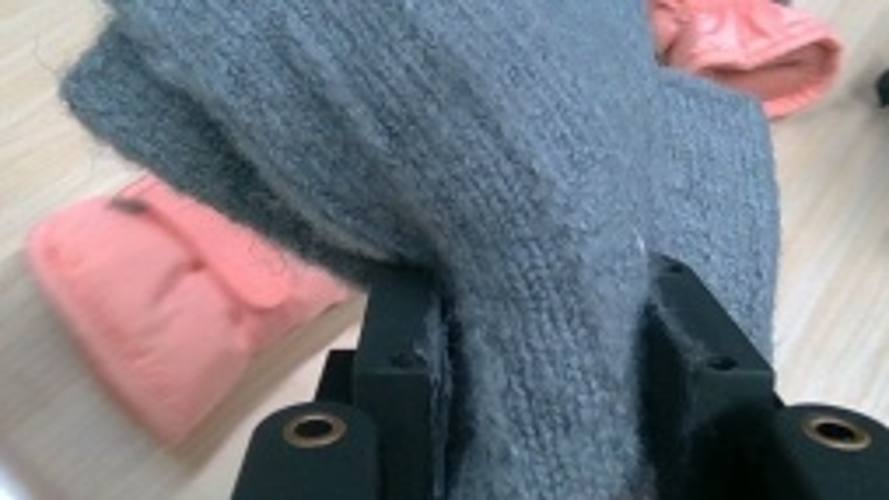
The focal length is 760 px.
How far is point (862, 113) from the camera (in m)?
0.44
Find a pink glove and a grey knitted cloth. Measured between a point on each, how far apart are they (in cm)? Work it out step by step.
Pink glove: at (176, 291), depth ~ 25.8 cm
Grey knitted cloth: at (372, 71), depth ~ 8.8 cm
Offset across the image ~ 9.2 cm
Depth offset = 25.8 - 8.8 = 17.0 cm
Straight-line distance = sqrt(offset across the image**2 + depth offset**2) = sqrt(9.2**2 + 17.0**2) = 19.3 cm
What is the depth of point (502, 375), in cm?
8.7
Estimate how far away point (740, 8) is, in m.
0.39
